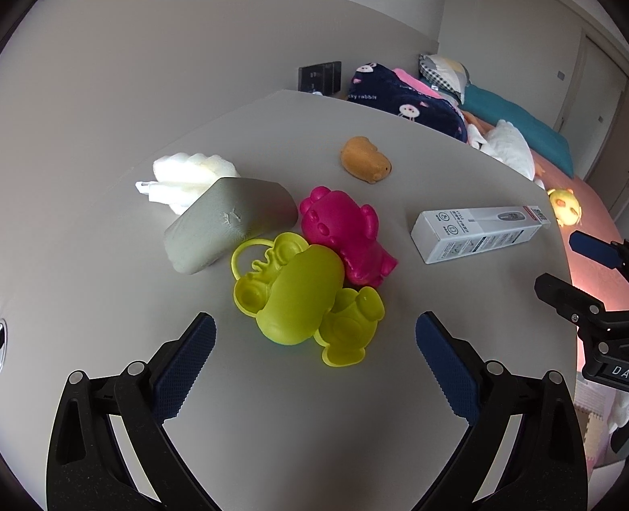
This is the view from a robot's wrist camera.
nearest pick (point (142, 324), point (405, 170)) ... Point (142, 324)
spatial distance point (454, 303) to point (195, 192) ... 17.5 cm
more distant: point (495, 281) or point (347, 304) ... Point (495, 281)
